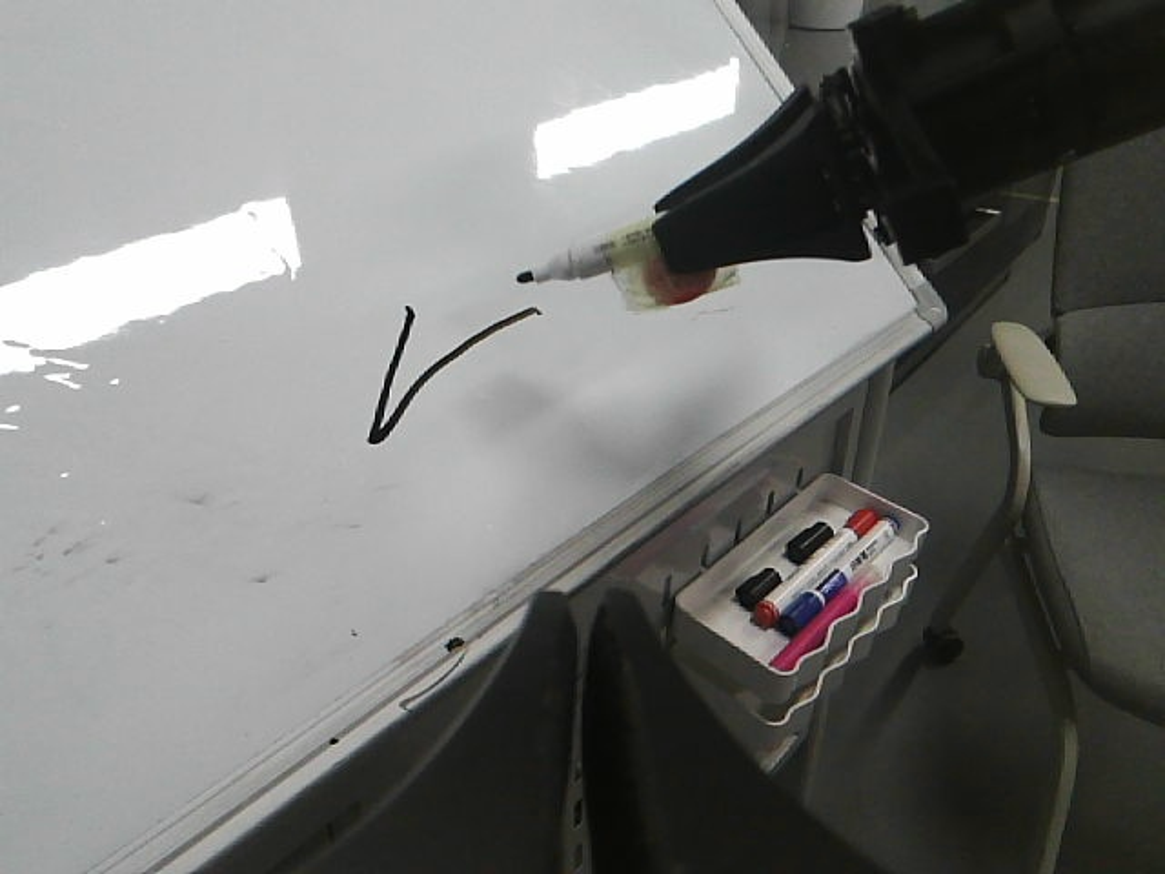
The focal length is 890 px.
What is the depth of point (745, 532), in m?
0.628
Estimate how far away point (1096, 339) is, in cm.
107.9
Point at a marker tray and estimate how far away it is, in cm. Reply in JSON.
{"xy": [721, 650], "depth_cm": 54.8}
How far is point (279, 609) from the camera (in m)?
0.306
